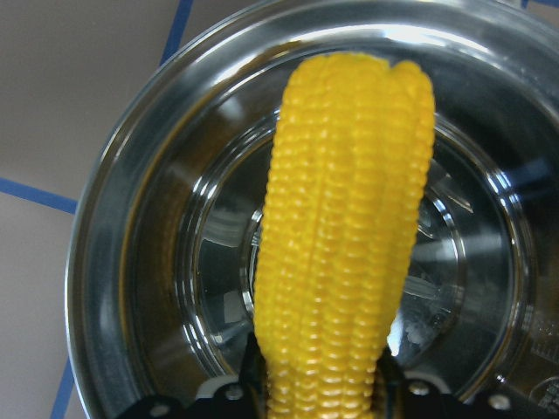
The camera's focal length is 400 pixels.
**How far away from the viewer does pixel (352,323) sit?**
4.5 inches

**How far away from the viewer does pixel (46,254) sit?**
11.6 inches

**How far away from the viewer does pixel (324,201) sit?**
4.4 inches

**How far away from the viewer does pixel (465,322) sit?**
9.2 inches

